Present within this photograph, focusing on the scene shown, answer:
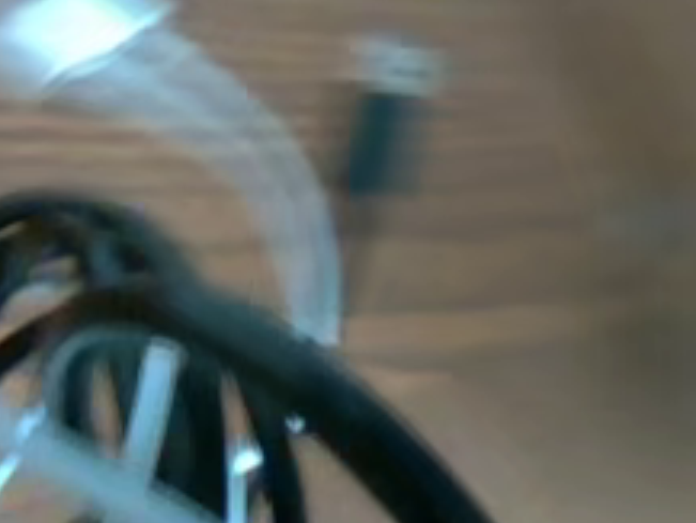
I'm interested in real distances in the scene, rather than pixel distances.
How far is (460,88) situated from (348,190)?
0.068 meters

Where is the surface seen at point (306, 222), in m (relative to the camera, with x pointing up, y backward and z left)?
(0.011, -0.325, 0.011)

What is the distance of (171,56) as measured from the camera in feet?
0.993

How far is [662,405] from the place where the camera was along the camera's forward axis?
444mm

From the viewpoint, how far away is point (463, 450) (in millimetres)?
359

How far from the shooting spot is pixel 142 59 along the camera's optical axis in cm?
29.7

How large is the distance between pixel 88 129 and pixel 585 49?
0.736ft

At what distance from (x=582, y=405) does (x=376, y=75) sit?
154 mm

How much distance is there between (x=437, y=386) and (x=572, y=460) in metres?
0.080

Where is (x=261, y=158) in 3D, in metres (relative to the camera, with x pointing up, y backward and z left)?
(0.029, -0.317, 0.023)

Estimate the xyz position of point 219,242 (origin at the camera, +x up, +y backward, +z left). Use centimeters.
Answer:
(0.5, -30.5, 3.4)

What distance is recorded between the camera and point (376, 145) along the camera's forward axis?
1.140 feet

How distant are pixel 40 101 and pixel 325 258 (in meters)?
0.093

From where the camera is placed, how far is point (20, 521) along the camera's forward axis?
0.261m

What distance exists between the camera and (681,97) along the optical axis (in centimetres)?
47.8

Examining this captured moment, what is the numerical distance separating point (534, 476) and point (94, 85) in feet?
0.671

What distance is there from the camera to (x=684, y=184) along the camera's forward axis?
474 mm

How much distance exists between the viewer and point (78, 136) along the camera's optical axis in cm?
28.3
